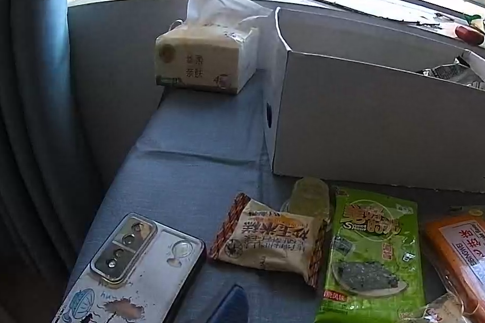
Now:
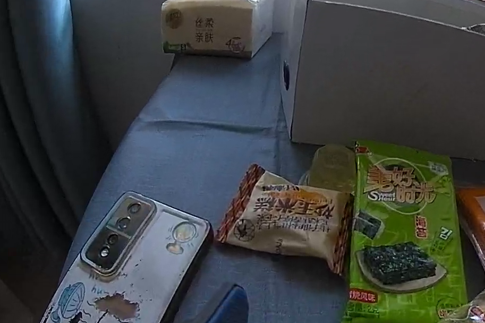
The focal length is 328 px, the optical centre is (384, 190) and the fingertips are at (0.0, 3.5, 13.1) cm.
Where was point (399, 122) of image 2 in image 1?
[370, 160]
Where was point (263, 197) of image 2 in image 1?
[249, 221]
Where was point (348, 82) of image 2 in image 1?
[323, 123]
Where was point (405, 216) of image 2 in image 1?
[373, 242]
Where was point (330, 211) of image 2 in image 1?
[306, 234]
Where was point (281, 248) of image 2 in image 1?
[264, 264]
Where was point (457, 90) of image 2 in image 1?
[419, 130]
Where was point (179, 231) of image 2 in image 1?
[177, 248]
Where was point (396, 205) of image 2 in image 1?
[366, 234]
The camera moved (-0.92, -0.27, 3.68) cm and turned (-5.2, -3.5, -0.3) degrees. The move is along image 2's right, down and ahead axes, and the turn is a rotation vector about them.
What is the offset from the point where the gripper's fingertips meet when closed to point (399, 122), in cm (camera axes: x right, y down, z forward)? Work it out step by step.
Match in image 1: (370, 160)
Lens distortion: small
Corrected for the turn = (370, 160) rotated by (5.2, 3.5, 0.3) degrees = (390, 130)
Parallax in x = 390 − 399 = -9 px, too small to triangulate
Depth ≈ 26.6 cm
Right of the camera = (x − centre x) × depth ÷ focal length = (399 − 384) × 26.6 ÷ 328 = 1.2 cm
Down from the camera = (y − centre y) × depth ÷ focal length = (122 − 190) × 26.6 ÷ 328 = -5.5 cm
From the fingertips = (right, down, depth) − fingertips = (1.2, -5.5, 26.6) − (0.0, 3.5, 13.1) = (1.2, -9.0, 13.5) cm
Is that point where the fingertips would close? no
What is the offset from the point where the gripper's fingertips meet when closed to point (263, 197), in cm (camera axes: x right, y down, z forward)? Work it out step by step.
Match in image 1: (249, 221)
Lens distortion: small
Corrected for the turn = (249, 221) rotated by (5.2, 3.5, 0.3) degrees = (272, 190)
Parallax in x = 272 − 263 = 9 px, too small to triangulate
Depth ≈ 19.0 cm
Right of the camera ≈ -7.4 cm
Down from the camera ≈ 0.4 cm
From the fingertips = (right, down, depth) − fingertips = (-7.4, 0.4, 19.0) − (0.0, 3.5, 13.1) = (-7.4, -3.1, 5.9) cm
Is that point where the fingertips would close? no
